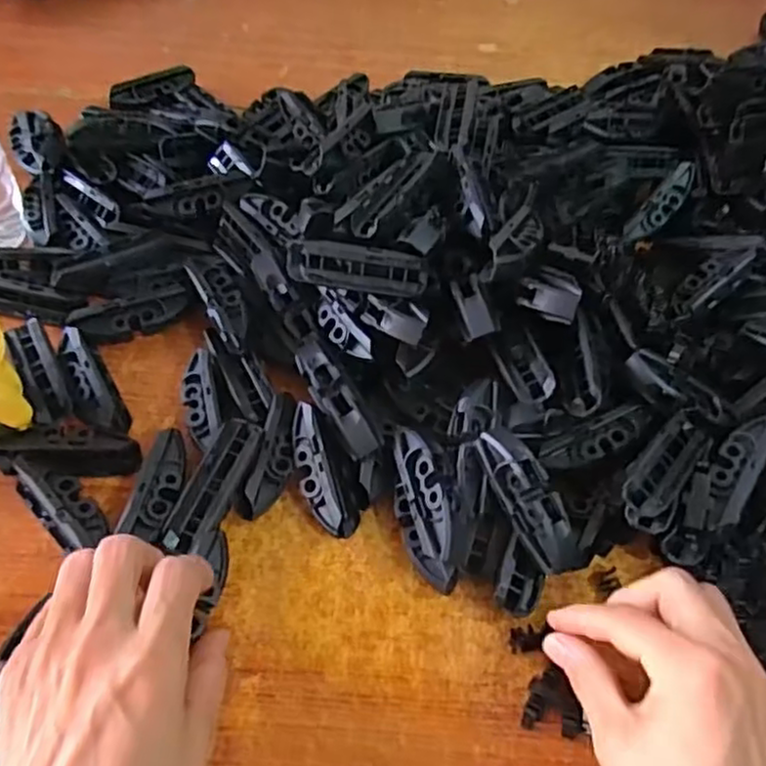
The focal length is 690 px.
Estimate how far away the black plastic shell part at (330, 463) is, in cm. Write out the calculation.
Endpoints: (308, 403), (337, 537)
Real size ~ 7.0 cm
Size in pixels = sqrt((337 - 308)**2 + (537 - 403)**2) = 137 px
Distance from the camera = focal length * real size / size in pixels = 690 * 7.0 / 137 = 35.3 cm
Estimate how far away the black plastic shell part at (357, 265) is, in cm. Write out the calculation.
Endpoints: (285, 256), (428, 278)
Real size ~ 7.6 cm
Size in pixels = sqrt((428 - 285)**2 + (278 - 256)**2) = 145 px
Distance from the camera = focal length * real size / size in pixels = 690 * 7.6 / 145 = 36.2 cm
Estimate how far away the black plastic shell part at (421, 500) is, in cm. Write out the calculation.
Endpoints: (423, 436), (426, 580)
Real size ~ 7.1 cm
Size in pixels = sqrt((426 - 423)**2 + (580 - 436)**2) = 144 px
Distance from the camera = focal length * real size / size in pixels = 690 * 7.1 / 144 = 34.0 cm
